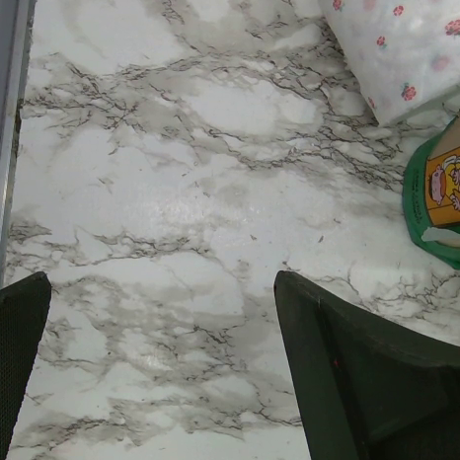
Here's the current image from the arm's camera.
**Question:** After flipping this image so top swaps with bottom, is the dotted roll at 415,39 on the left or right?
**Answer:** Right.

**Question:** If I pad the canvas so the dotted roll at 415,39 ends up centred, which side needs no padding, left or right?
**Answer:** Left.

